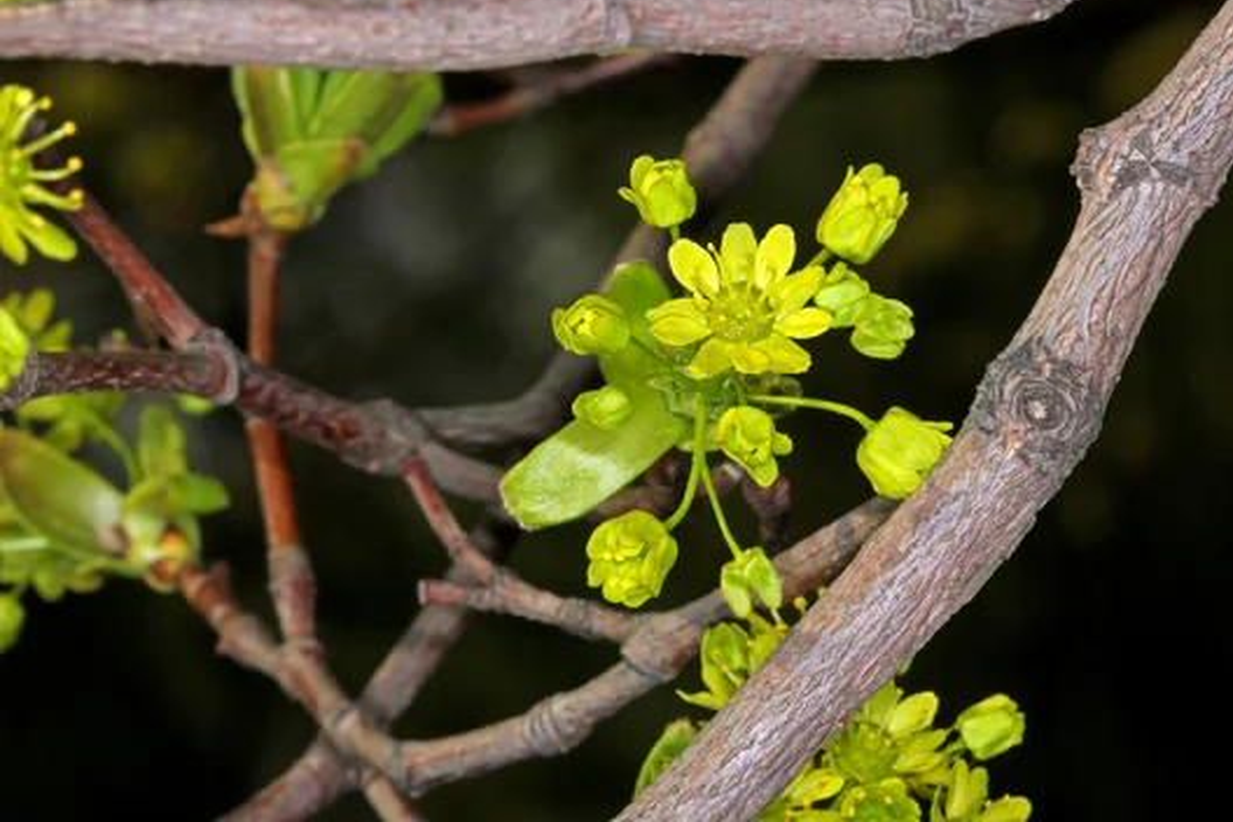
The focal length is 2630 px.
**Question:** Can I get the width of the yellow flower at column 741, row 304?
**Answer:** 1cm

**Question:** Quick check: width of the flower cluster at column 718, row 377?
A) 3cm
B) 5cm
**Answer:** A)

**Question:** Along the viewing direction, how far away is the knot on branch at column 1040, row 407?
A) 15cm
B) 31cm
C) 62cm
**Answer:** A)

